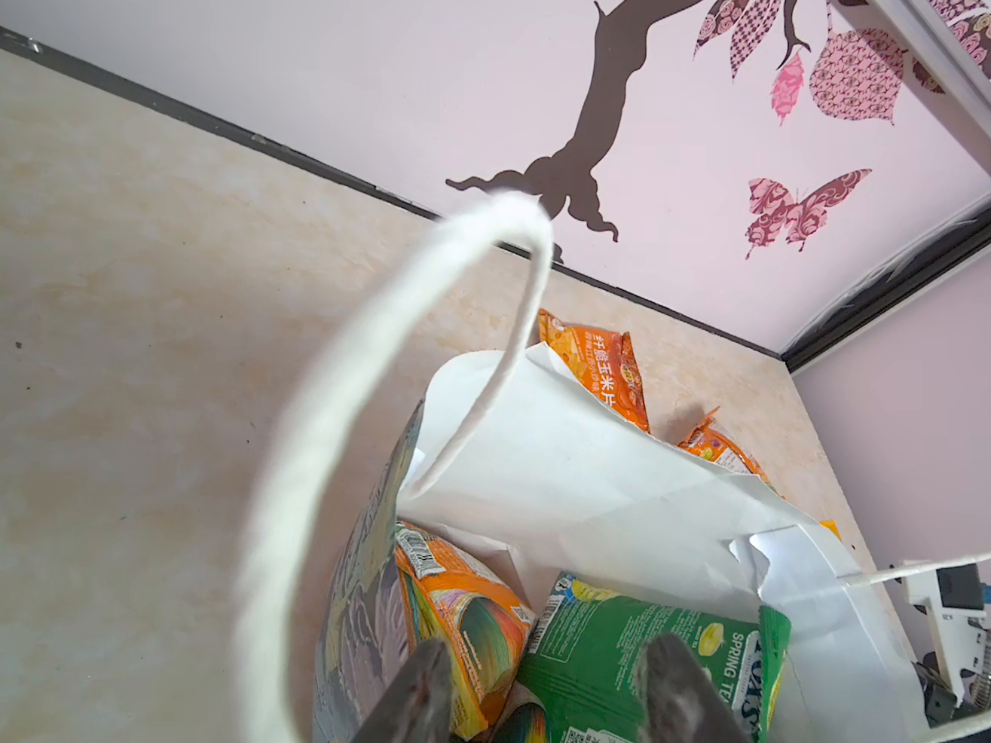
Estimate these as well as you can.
Q: in the end effector's frame, how should the end effector translate to align with the green packet at x=628, y=700? Report lengths in cm.
Answer: Right by 4.1 cm, down by 14.2 cm.
fingertips—the orange packet at x=462, y=619 distance? Report lengths in cm.
Answer: 18.5 cm.
How far away along the pointing direction is the green packet at x=628, y=700 from the gripper fingertips? Report lengths in cm.
Answer: 8.7 cm.
